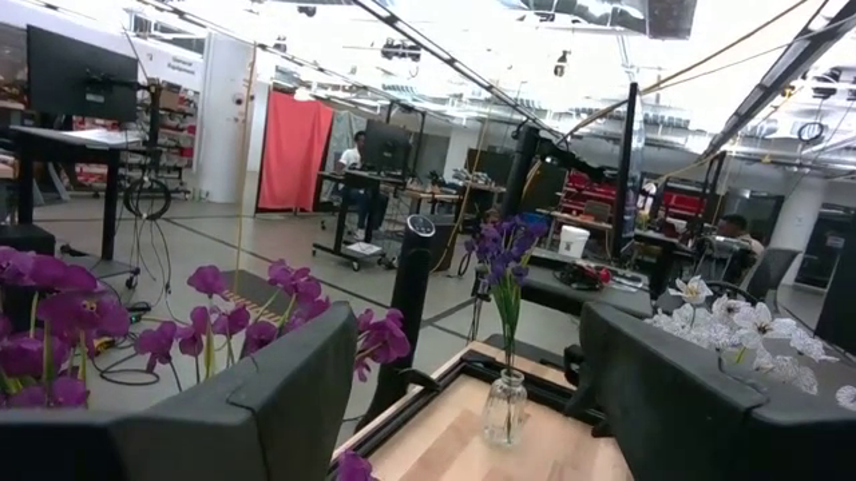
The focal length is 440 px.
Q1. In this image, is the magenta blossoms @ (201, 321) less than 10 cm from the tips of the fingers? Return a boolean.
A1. false

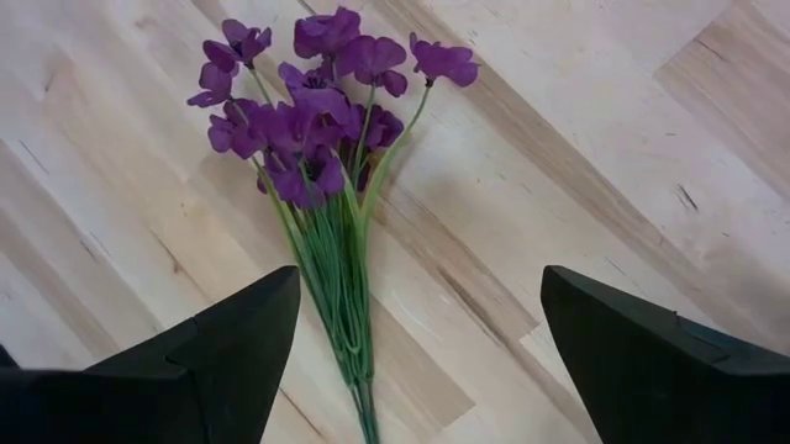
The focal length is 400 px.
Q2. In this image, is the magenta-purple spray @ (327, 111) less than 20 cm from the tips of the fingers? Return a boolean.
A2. true

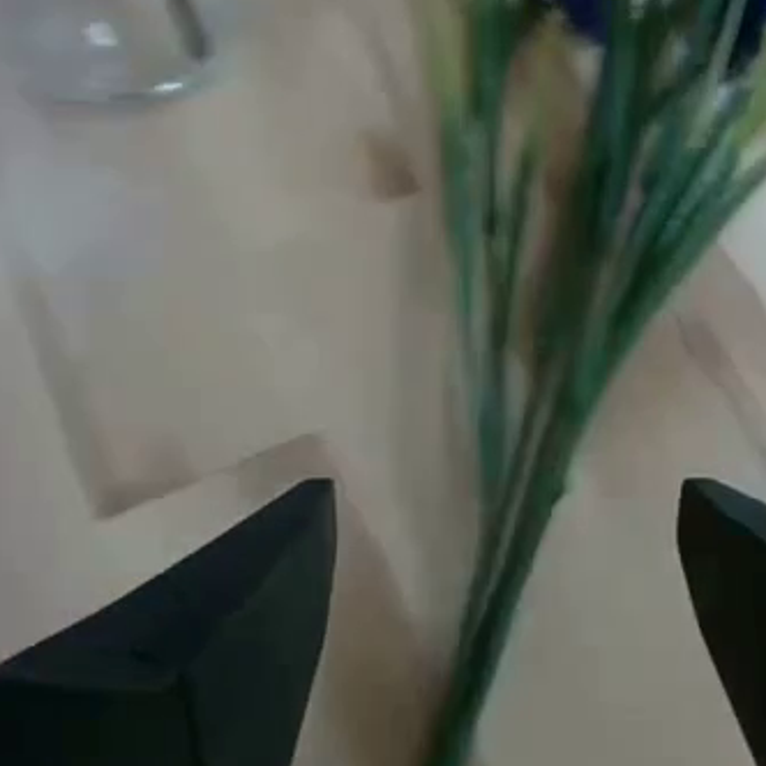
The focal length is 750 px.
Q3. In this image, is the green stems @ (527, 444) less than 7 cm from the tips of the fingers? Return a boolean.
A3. true

